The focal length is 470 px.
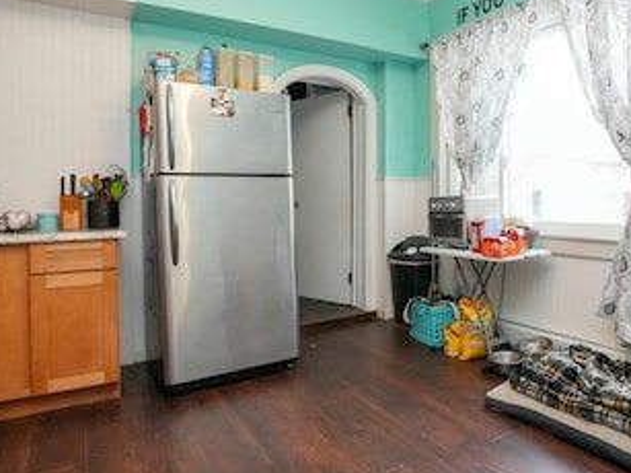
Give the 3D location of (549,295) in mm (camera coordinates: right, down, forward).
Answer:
(1558, 378, 2916)

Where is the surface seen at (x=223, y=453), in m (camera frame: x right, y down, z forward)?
(-0.35, 0.89, 2.12)

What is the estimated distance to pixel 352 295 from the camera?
4.36 m

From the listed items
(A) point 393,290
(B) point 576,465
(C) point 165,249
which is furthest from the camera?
(A) point 393,290

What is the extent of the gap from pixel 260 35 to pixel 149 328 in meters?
2.15

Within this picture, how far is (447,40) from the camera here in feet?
11.6

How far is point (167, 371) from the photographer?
8.98ft

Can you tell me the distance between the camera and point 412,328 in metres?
3.58

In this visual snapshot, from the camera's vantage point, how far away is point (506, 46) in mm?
3017

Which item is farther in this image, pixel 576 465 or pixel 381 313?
pixel 381 313

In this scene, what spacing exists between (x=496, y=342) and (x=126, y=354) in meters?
2.44

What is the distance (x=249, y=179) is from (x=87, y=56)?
1.33 m

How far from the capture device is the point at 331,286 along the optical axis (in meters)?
4.61

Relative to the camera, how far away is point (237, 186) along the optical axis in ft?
9.26

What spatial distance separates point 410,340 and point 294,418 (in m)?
1.39

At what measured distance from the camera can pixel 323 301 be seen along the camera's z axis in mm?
4722

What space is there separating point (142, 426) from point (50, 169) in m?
1.66

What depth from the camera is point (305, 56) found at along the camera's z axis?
3779 millimetres

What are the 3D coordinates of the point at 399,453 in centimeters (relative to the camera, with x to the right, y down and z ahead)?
(37, 89, 198)

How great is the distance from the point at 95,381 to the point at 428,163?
9.35 feet

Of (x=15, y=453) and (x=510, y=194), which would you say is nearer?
(x=15, y=453)

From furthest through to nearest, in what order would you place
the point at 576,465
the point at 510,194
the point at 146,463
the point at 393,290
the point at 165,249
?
the point at 393,290, the point at 510,194, the point at 165,249, the point at 146,463, the point at 576,465
